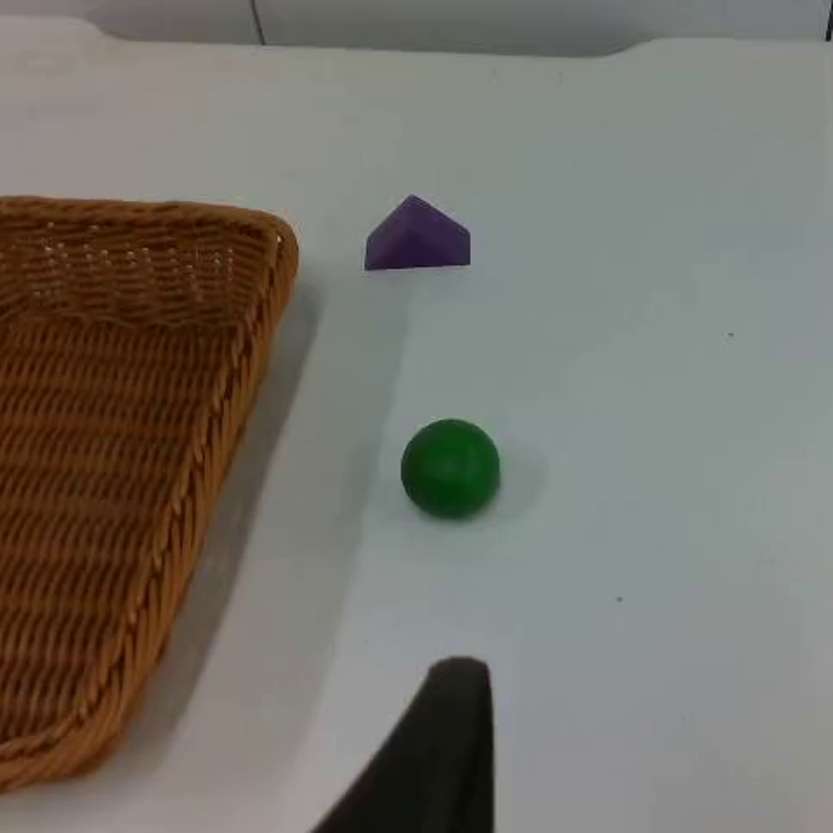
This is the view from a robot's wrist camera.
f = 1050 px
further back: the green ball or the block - The block.
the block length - 2.2 inches.
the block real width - 1.5 inches.
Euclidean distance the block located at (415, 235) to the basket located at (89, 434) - 7.7 inches.
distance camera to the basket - 20.0 inches.
